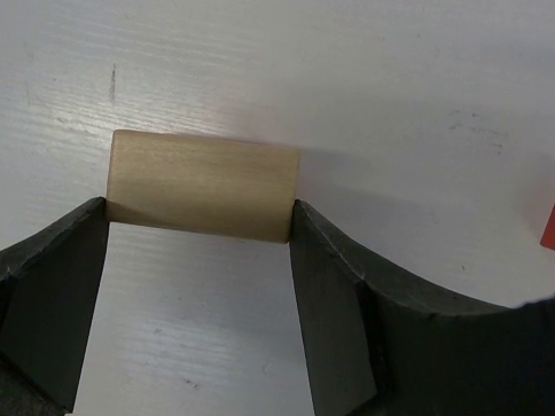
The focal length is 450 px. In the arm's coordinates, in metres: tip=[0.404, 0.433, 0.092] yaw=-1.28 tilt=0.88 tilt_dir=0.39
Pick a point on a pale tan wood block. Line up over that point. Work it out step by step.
Pale tan wood block: pixel (203, 186)
Where the gripper would land: (197, 211)
Gap right in the picture ≈ 0.004 m
Gap up in the picture ≈ 0.009 m
Picture right, in the arm's axes = (cos(yaw), sin(yaw)) = (cos(-1.28), sin(-1.28)) = (0.287, -0.958)
Picture up, in the arm's axes = (-sin(yaw), cos(yaw)) = (0.958, 0.287)
Move = gap right * picture right + gap up * picture up = 0.004 * (0.287, -0.958) + 0.009 * (0.958, 0.287) = (0.010, -0.001) m
New position = tip + move = (0.404, 0.433) + (0.010, -0.001) = (0.414, 0.432) m
Length of the move = sqrt(0.010^2 + (-0.001)^2) = 0.010 m
Lined up to begin with (within 0.02 m)? 0.010 < 0.02, so yes
